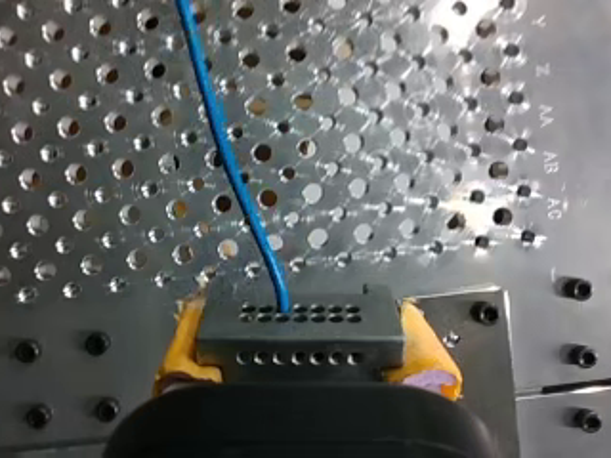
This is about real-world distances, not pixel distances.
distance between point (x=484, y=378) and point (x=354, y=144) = 0.118 meters
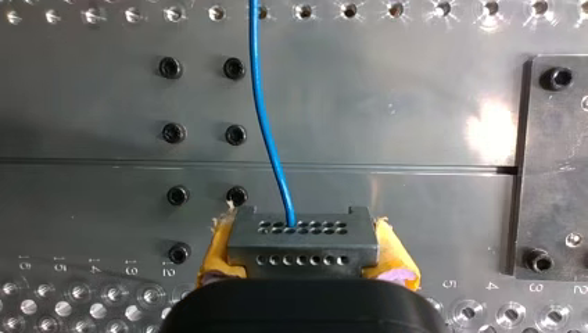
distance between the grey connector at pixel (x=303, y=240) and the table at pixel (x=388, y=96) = 0.100 meters
